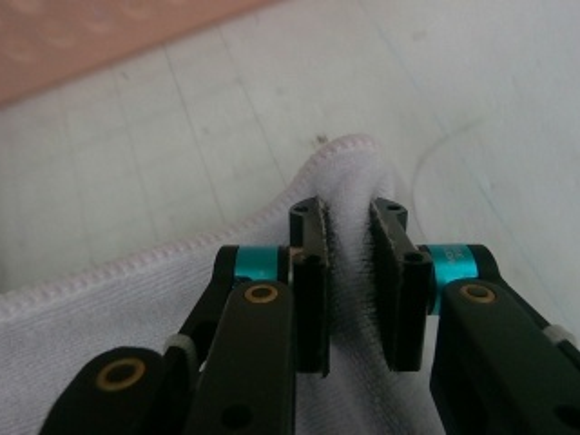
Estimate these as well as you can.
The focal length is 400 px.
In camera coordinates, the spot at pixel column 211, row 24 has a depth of 161 mm.
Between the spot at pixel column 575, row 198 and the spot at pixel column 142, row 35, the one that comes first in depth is the spot at pixel column 575, row 198.
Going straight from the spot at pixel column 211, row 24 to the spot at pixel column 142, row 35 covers 27 mm.
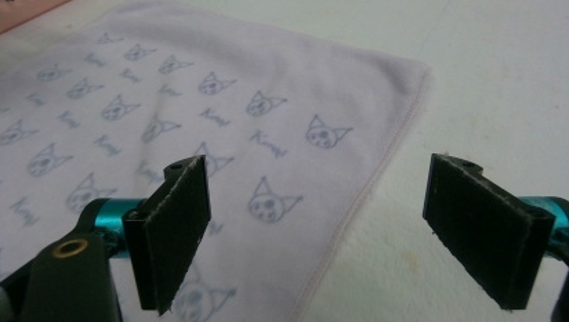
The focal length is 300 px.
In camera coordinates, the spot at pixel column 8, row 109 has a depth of 257 mm.
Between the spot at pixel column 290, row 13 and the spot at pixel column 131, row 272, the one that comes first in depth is the spot at pixel column 131, row 272.
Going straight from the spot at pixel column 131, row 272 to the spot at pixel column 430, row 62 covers 245 mm.
